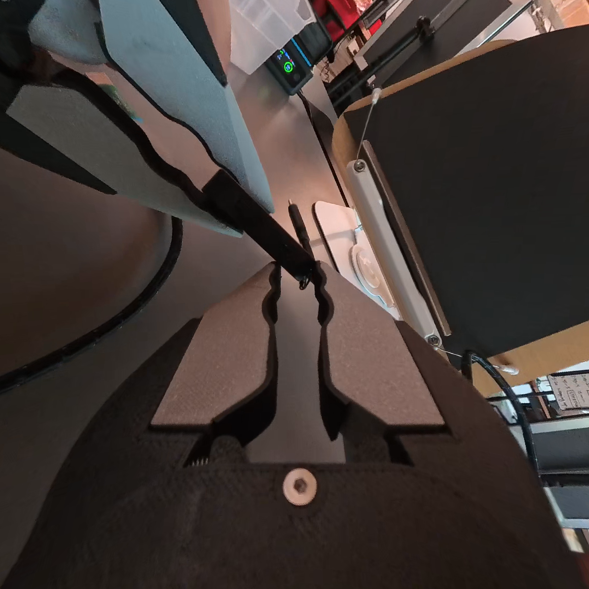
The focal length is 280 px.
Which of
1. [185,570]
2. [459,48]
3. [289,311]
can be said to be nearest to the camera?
[185,570]

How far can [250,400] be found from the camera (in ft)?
0.227

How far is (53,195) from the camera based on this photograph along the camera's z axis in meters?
0.153

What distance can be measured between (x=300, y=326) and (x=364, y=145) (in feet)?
0.645

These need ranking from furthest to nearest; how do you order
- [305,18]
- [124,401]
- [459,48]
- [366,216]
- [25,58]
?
[459,48] → [305,18] → [366,216] → [25,58] → [124,401]

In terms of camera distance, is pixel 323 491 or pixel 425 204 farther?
pixel 425 204

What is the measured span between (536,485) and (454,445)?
0.014 m

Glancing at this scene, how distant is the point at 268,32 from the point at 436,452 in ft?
1.435

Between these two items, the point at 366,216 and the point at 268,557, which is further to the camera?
the point at 366,216

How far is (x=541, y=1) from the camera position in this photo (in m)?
3.892

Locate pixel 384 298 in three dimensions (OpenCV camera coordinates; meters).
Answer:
(0.144, 0.006, 0.451)

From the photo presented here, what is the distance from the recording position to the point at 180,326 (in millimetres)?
182

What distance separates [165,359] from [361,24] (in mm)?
2537

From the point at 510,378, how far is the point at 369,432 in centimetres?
30.0

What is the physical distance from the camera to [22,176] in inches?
5.72

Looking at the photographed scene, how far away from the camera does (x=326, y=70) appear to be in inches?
120.82

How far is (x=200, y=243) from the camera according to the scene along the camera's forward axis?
0.218 m

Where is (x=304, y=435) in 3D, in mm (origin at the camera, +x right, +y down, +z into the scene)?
(8, 113, 229)

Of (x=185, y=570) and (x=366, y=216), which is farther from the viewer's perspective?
(x=366, y=216)

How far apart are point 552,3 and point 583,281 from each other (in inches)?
237.18

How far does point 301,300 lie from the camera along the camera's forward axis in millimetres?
293

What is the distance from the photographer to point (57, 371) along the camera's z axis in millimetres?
129

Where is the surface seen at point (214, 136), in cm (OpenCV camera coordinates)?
(-3.4, -6.8, 12.3)
